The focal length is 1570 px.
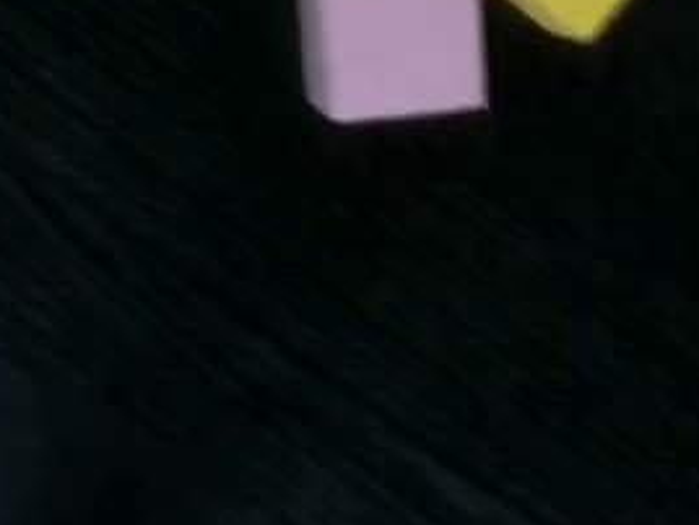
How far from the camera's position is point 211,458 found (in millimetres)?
413

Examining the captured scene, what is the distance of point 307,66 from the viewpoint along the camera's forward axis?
0.381 m

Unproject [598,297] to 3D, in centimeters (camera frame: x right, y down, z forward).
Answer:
(6.7, 0.9, 42.1)

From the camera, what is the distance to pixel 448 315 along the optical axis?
41.4 centimetres

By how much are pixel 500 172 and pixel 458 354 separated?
50 mm

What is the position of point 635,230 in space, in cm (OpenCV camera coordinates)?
(7.6, -0.9, 41.8)

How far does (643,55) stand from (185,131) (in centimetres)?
12.1

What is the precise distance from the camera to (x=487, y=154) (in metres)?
0.405

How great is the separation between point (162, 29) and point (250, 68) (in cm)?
2.4

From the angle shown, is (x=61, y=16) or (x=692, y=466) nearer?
(x=61, y=16)

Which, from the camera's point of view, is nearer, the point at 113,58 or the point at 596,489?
the point at 113,58

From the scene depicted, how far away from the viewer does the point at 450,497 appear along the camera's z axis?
1.405 ft

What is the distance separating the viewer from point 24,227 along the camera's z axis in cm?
38.8

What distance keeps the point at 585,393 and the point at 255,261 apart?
0.099m

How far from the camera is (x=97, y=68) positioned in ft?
1.251

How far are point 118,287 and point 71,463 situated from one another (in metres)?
0.048

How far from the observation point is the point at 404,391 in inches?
16.43

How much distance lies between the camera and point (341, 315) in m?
0.409

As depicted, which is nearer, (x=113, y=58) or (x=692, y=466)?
(x=113, y=58)

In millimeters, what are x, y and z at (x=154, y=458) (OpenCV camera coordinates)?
(-50, 50, 410)
